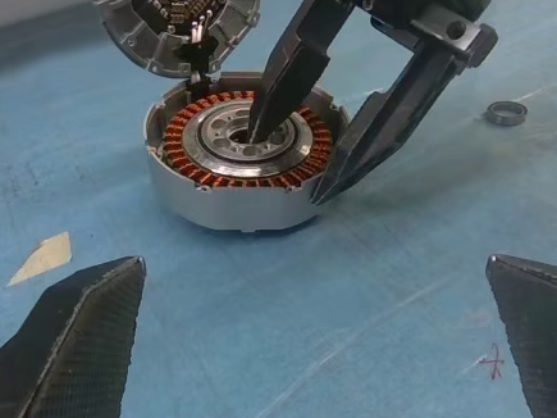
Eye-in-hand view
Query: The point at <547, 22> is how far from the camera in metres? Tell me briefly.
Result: Maybe 0.375m.
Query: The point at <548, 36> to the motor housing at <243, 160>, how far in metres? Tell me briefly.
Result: Estimated: 0.263m.
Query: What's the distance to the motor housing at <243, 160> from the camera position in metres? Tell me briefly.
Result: I'd estimate 0.217m.
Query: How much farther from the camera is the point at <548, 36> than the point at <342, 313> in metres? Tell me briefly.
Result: My estimate is 0.172m.
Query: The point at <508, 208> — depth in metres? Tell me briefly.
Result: Around 0.220m.
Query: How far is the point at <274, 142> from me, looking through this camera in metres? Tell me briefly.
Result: 0.225m from the camera.
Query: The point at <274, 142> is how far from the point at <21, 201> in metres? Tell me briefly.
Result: They're about 0.148m apart.
